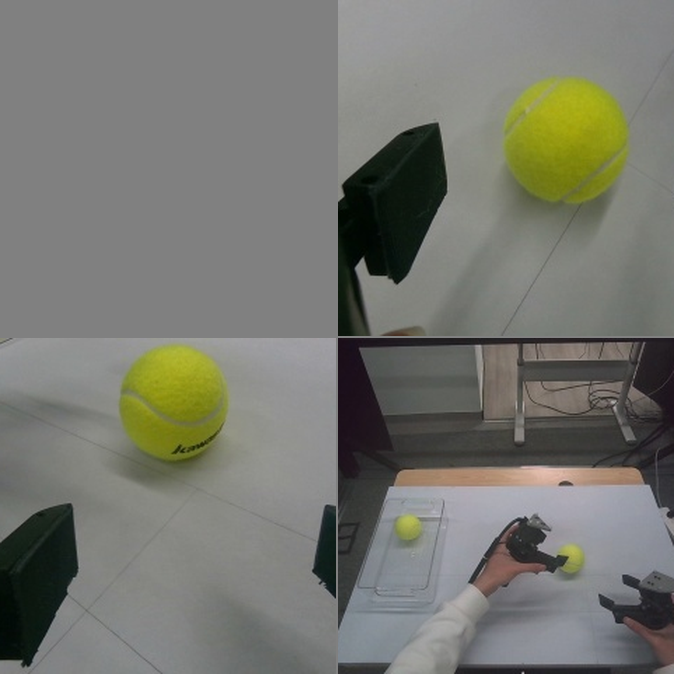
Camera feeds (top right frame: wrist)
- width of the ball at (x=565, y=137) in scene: 6 cm
